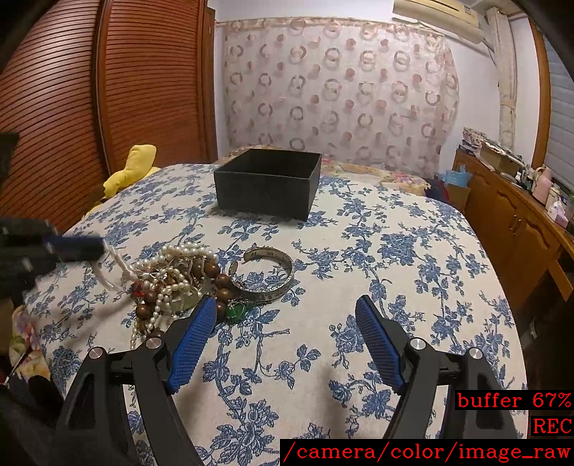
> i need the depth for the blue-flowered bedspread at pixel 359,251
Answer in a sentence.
The range from the camera to the blue-flowered bedspread at pixel 359,251 is 233 mm.
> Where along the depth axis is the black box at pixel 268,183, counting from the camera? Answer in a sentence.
Relative to the camera, the black box at pixel 268,183 sits at a depth of 260 mm.
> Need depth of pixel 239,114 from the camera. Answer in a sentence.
The camera depth at pixel 239,114 is 1992 mm.
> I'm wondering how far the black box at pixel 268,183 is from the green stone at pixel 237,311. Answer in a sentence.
The green stone at pixel 237,311 and the black box at pixel 268,183 are 158 mm apart.
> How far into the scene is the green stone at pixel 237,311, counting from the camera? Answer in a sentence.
The camera depth at the green stone at pixel 237,311 is 163 mm.
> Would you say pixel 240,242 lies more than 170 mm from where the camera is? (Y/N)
Y
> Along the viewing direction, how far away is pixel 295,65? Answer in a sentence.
The estimated depth of pixel 295,65 from the camera is 1567 mm.
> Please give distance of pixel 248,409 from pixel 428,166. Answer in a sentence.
The direct distance between pixel 248,409 and pixel 428,166 works out to 2284 mm.
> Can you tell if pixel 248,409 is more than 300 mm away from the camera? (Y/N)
N
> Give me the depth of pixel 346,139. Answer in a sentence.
Seen from the camera, pixel 346,139 lies at a depth of 1881 mm.
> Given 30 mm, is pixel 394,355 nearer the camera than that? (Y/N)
N
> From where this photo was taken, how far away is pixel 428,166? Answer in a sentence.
The camera is separated from pixel 428,166 by 1712 mm.
